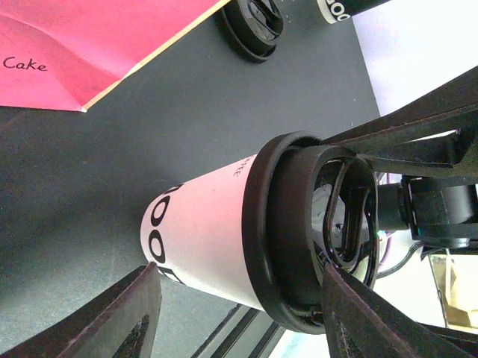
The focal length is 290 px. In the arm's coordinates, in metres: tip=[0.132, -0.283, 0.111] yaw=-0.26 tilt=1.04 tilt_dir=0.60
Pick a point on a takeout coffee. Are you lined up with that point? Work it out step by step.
Takeout coffee: pixel (209, 231)
Where the gripper would land if lowered straight down: (106, 271)
Error right in the picture ≈ 0.007 m
Error up in the picture ≈ 0.018 m
Picture right, in the arm's axes = (cos(yaw), sin(yaw)) = (cos(-0.26), sin(-0.26)) = (0.966, -0.257)
Picture up, in the arm's axes = (-sin(yaw), cos(yaw)) = (0.257, 0.966)
Move = error right × picture right + error up × picture up = 0.007 × (0.966, -0.257) + 0.018 × (0.257, 0.966) = (0.011, 0.016) m
New position = tip + move = (0.132, -0.283) + (0.011, 0.016) = (0.143, -0.267) m
Length of the move = √(0.011² + 0.016²) = 0.019 m
Lined up (within 0.02 m)? 0.019 < 0.02, so yes
